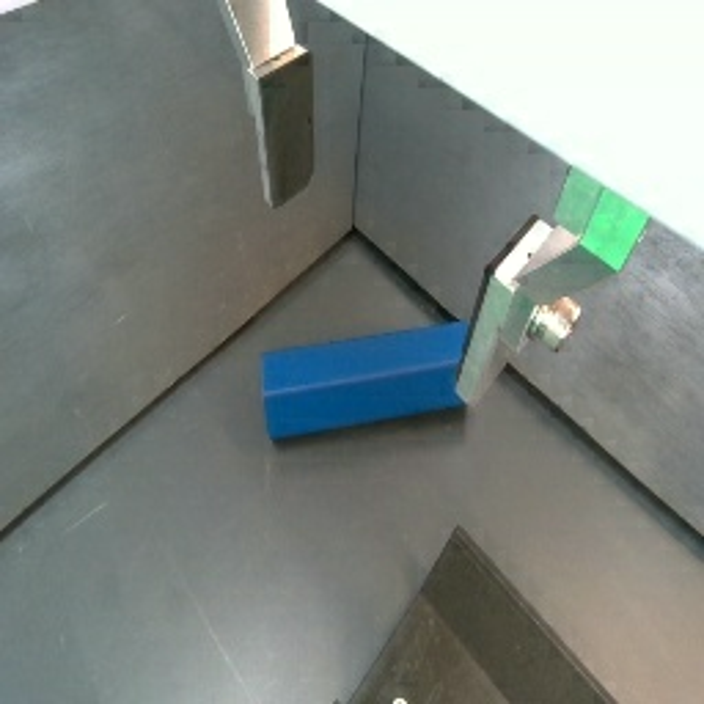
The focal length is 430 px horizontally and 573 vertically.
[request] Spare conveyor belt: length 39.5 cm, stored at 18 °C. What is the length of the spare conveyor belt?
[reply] 39.5 cm
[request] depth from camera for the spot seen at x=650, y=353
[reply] 0.290 m
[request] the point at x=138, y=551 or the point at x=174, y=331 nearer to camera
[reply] the point at x=138, y=551
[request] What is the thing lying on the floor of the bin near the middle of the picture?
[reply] A blue rectangular block
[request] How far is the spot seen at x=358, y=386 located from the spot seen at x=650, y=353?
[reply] 0.199 m
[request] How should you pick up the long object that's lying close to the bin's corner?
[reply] Close your jaws across its narrow width near the middle, keeping them clear of the bin walls.
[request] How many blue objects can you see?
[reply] Just one
